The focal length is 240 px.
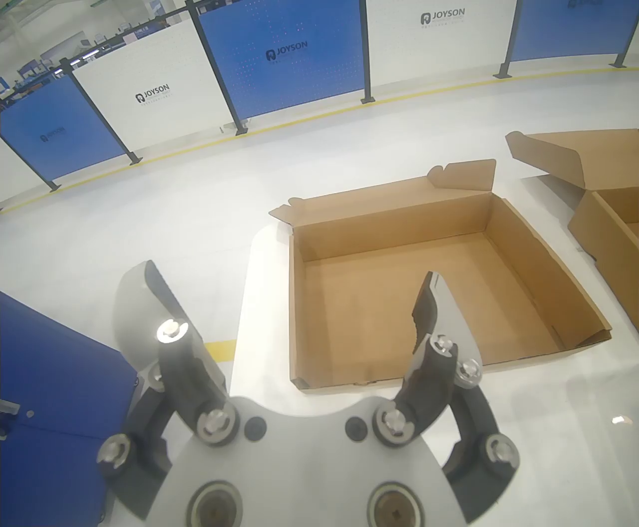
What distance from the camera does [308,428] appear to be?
58 millimetres

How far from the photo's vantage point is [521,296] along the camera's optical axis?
302 mm

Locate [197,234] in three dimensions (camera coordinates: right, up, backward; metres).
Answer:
(-0.869, 0.220, -1.827)

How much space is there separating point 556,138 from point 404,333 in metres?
0.49

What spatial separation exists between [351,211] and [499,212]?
21.8cm

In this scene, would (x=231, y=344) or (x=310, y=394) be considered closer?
(x=310, y=394)

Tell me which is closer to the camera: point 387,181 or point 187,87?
point 387,181

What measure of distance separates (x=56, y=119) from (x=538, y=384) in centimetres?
468.7

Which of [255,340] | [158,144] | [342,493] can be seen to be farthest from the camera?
[158,144]

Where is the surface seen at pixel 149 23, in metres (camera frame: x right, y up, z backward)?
(-1.626, 2.419, -2.160)

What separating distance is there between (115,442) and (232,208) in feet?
6.67

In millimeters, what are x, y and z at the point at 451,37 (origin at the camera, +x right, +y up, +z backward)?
(1455, 2333, -2271)

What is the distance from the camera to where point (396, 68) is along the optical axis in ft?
8.31

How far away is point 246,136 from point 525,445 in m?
3.31

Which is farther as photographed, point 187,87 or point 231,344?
point 187,87

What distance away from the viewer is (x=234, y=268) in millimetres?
1518

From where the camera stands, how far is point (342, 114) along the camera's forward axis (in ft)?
8.88

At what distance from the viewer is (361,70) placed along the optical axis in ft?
8.35

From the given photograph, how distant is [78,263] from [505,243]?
2775 mm

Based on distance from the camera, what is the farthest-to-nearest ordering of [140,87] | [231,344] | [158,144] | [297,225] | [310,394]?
1. [158,144]
2. [140,87]
3. [231,344]
4. [297,225]
5. [310,394]

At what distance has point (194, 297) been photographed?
143.3 centimetres

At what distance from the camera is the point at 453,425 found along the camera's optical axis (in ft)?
0.78

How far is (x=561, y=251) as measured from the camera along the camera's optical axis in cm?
33.3
